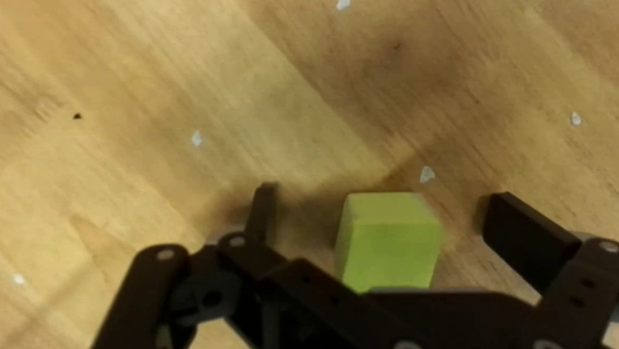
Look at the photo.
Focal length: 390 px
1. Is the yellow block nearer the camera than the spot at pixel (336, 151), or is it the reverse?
the yellow block
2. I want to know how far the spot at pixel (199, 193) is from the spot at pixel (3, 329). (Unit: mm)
approximately 114 mm
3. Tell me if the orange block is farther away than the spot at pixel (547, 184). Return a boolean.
This photo doesn't show any orange block.
